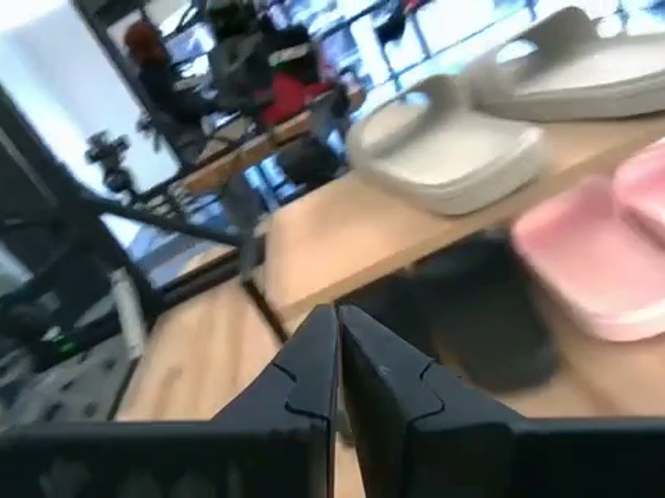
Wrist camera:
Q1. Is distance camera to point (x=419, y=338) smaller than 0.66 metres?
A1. yes

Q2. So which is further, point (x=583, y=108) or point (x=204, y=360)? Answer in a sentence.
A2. In terms of distance to the camera, between point (x=583, y=108) and point (x=204, y=360) the larger belongs to point (x=204, y=360).

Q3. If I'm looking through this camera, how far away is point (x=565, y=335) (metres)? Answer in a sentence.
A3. Point (x=565, y=335) sits 0.372 metres from the camera.

